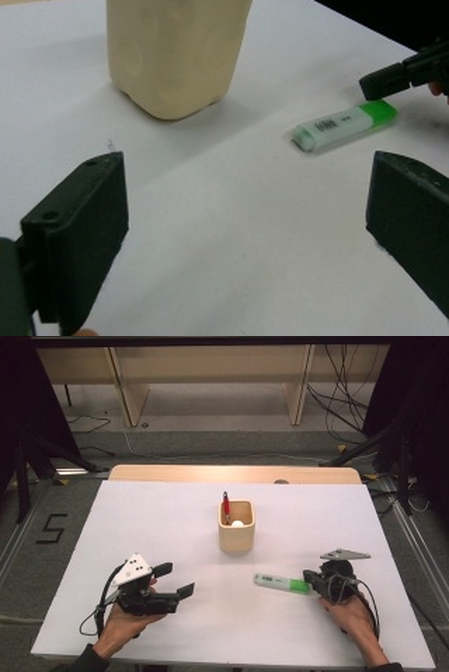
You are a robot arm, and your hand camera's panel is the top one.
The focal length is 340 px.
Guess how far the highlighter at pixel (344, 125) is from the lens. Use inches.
around 11.6 inches

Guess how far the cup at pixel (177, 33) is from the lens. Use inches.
around 8.4 inches

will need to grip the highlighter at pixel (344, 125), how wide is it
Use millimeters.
around 25 millimeters

